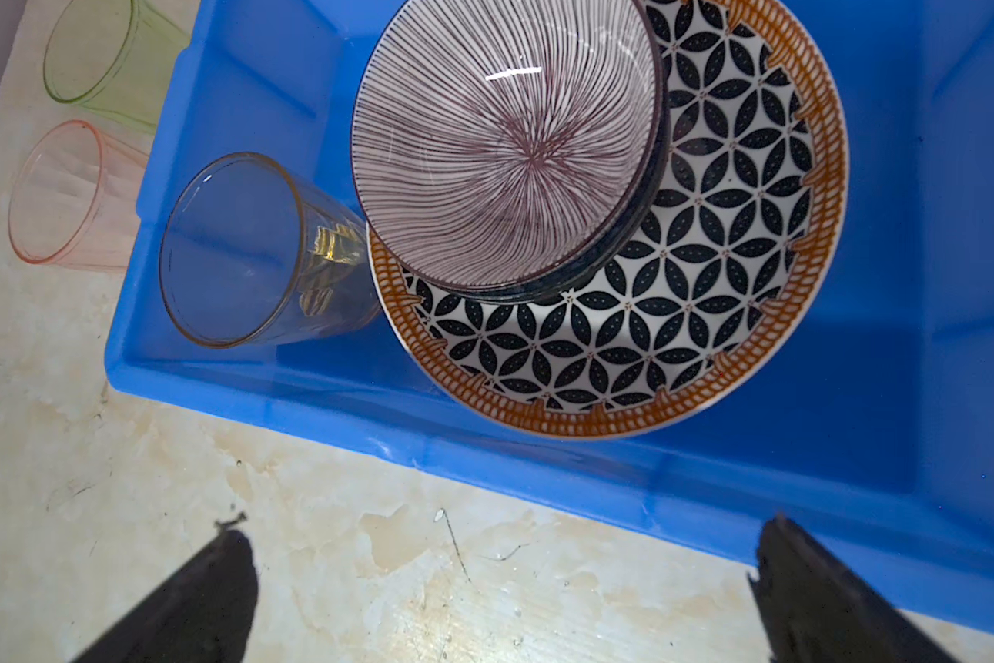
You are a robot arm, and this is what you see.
Question: Which side would I find the bin seen at 986,376 on relative to my fingers, left or right?
Answer: Right.

Question: Please give the three-axis offset from the jaws to the striped bowl seen at 507,121.
Answer: To get to the striped bowl seen at 507,121: 0.004 meters to the right, 0.036 meters up and 0.157 meters forward.

Question: Left or right: where is the geometric plate seen at 707,296 relative to the jaws?
Answer: Right, as far as I can tell.

